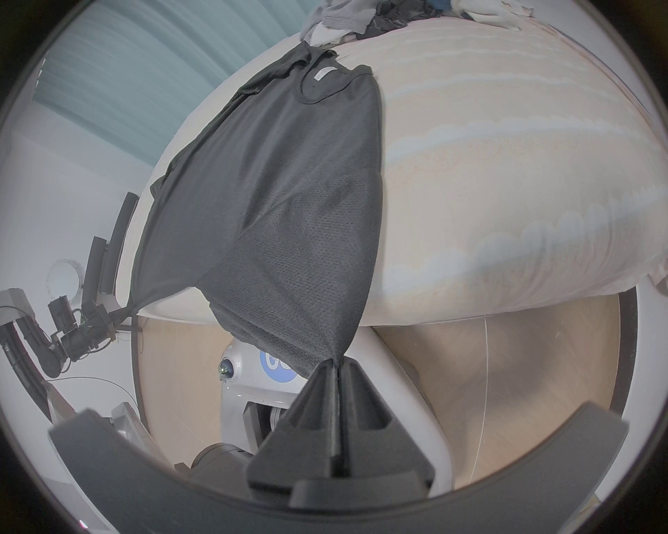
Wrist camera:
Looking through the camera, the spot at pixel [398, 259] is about 93 millimetres away.
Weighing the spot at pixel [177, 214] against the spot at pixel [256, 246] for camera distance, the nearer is the spot at pixel [256, 246].
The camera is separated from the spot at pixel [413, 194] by 92 millimetres.
